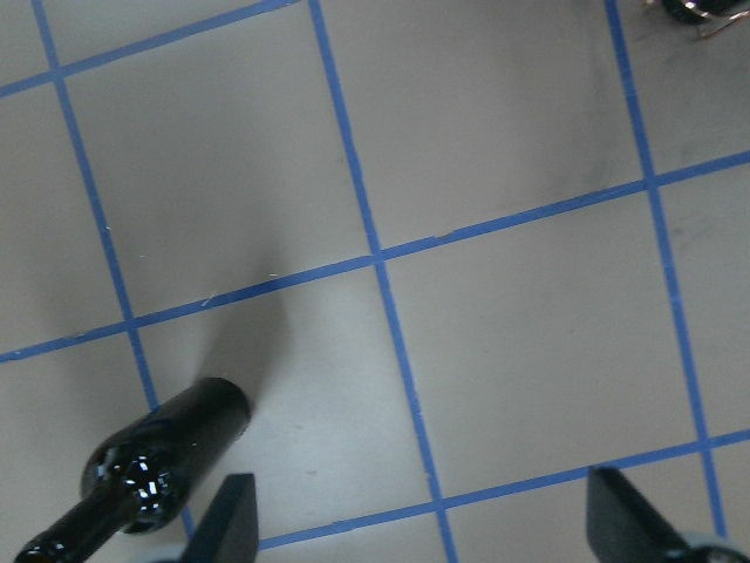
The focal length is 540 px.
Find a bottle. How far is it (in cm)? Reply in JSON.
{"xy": [142, 475], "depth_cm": 33.8}
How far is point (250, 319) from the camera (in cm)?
50.2
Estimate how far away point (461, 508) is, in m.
0.506
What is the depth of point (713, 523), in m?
0.492
